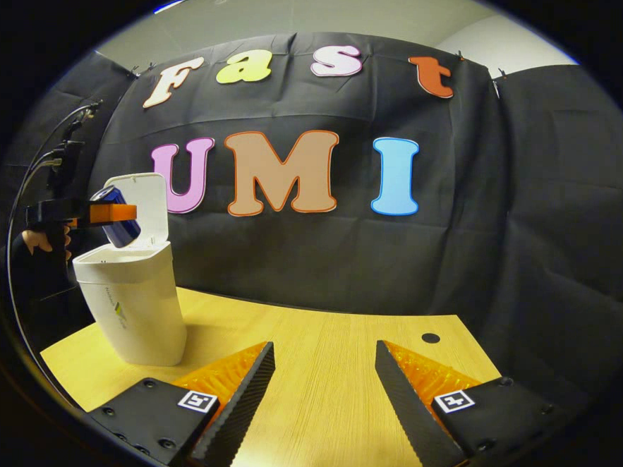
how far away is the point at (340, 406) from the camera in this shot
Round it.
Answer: 28 centimetres.
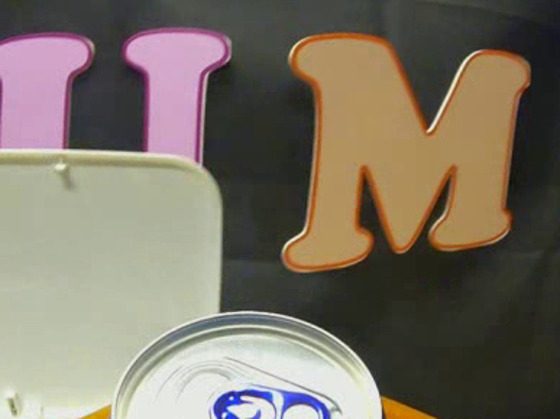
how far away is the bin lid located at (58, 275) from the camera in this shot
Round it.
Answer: 23 centimetres.
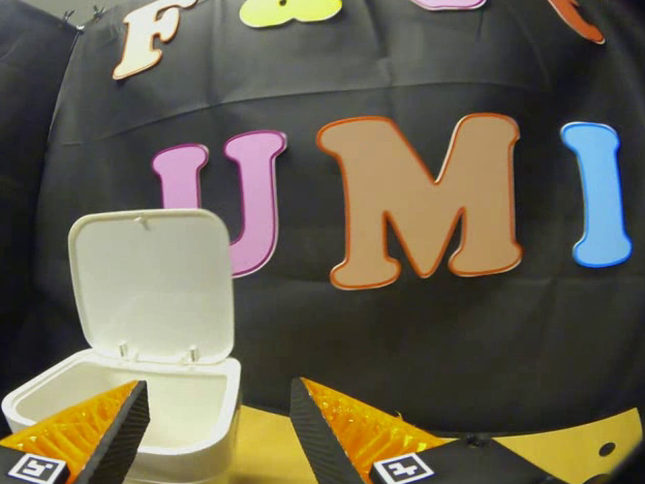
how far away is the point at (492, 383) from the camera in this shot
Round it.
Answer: 50 centimetres.
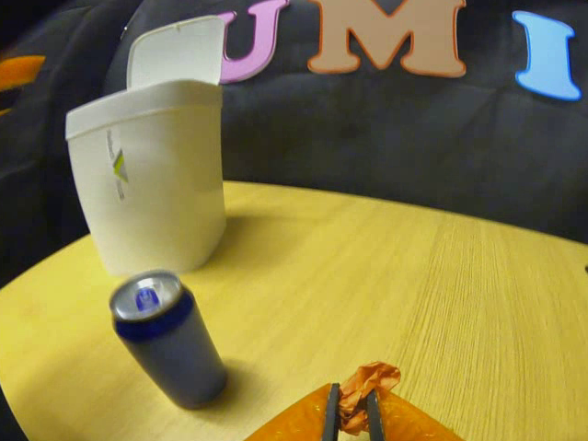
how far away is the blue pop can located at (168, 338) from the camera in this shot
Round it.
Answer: 15 centimetres.
